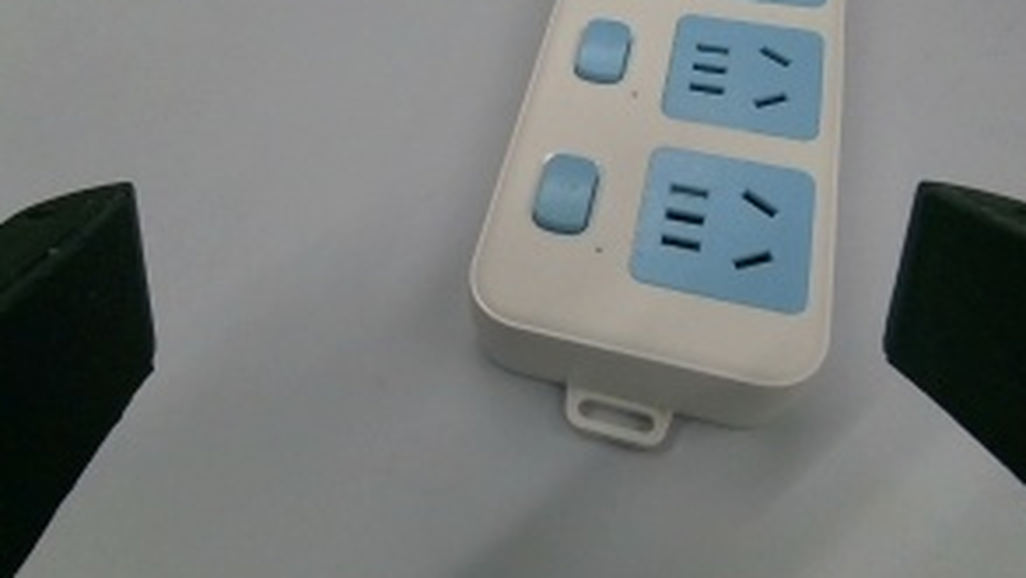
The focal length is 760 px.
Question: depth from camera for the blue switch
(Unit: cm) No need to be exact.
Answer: 16cm

